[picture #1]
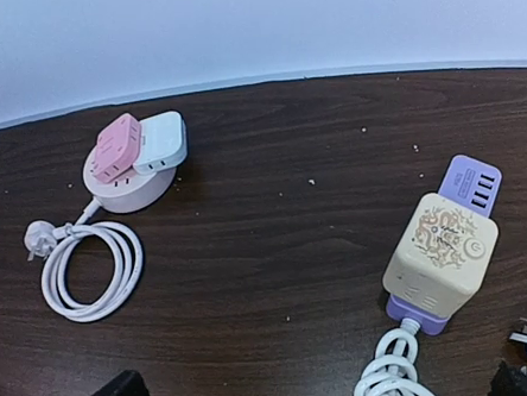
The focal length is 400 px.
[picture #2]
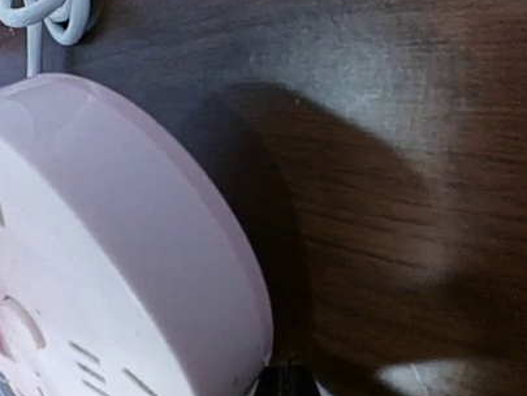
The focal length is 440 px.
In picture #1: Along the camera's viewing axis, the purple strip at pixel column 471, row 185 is 0.314 m out.
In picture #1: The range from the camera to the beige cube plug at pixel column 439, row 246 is 0.223 m.
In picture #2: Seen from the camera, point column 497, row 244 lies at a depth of 0.069 m.
